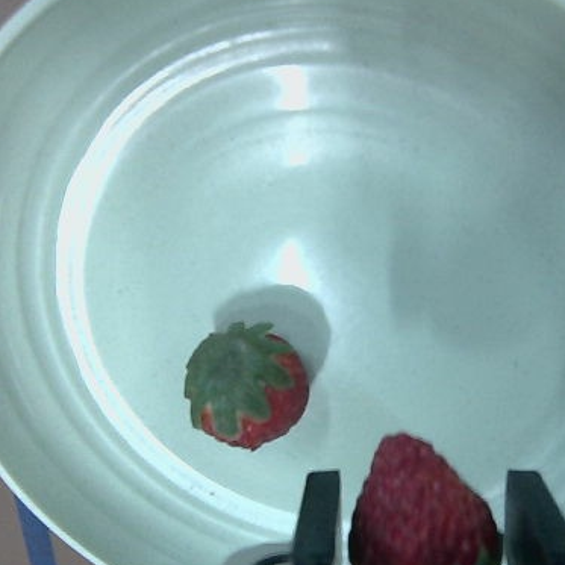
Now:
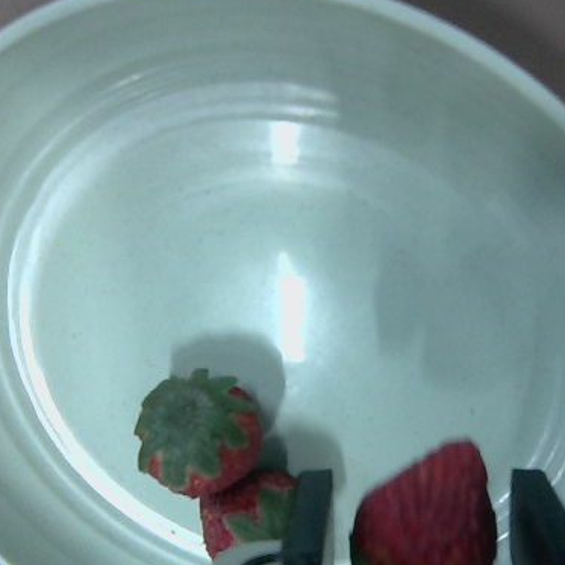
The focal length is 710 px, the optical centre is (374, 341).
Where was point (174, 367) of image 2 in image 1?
[215, 326]
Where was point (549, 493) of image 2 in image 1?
on the gripper
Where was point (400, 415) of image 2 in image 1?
[441, 371]
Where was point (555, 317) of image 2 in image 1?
out of view
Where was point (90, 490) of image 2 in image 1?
[130, 450]
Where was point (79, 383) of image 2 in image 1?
[123, 341]
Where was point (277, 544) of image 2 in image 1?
on the gripper
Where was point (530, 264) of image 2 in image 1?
out of view
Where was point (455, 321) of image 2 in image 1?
[498, 274]
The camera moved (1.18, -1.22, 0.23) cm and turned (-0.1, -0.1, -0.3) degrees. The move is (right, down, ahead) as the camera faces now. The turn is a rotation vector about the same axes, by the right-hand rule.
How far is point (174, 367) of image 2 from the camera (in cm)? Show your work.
In image 1: (215, 326)
Lens distortion: small
Without the rotation = (215, 326) rotated by (0.1, 0.1, 0.3) degrees = (216, 324)
Parallax in y = 324 - 367 = -43 px
Pixels from centre = 324 - 341 = -17 px
Depth = (focal length * move down - pixels from centre * move ahead) / parallax = (710 * (-1.22) - (-17) * 0.23) / (-43) = (-866.2 - (-3.91)) / (-43) = -862.29 / (-43) = 20.1 cm
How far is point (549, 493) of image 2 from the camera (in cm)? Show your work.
In image 1: it moves with the camera, so can't triangulate
Depth by eye ~ 14.0 cm
